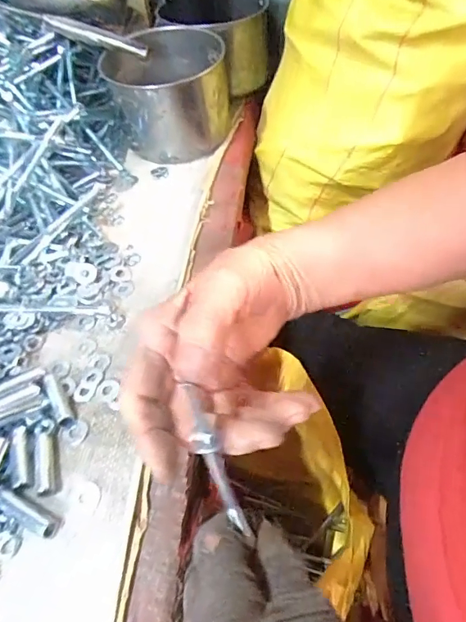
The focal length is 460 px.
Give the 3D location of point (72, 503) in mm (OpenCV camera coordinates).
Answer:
(-102, 123, 302)

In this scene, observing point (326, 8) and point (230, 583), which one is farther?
point (326, 8)

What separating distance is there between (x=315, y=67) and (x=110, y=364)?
1.231 feet

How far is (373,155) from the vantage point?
1.593ft

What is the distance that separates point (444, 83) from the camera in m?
0.438

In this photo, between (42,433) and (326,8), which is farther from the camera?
(326,8)

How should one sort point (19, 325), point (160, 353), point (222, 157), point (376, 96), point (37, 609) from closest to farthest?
point (160, 353), point (37, 609), point (19, 325), point (376, 96), point (222, 157)

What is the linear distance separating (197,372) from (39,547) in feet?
0.555

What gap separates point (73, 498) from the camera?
1.000 feet

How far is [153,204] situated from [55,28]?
0.687 ft

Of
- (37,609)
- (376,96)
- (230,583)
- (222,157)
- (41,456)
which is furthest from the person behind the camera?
(222,157)

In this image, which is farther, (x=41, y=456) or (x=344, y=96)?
(x=344, y=96)

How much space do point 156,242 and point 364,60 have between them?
0.276 m

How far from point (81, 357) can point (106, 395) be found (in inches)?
1.81

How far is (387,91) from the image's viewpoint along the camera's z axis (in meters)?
0.439

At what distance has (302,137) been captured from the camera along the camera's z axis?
1.681 ft

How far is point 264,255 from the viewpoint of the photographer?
0.959ft

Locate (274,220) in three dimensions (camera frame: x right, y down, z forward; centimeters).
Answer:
(5.4, -11.6, 58.0)

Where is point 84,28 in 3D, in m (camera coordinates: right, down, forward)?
(-0.155, -0.297, 0.480)

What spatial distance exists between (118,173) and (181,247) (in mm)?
141

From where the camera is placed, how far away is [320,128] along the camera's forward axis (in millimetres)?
498

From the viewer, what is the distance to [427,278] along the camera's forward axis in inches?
12.80

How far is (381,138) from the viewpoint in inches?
18.43
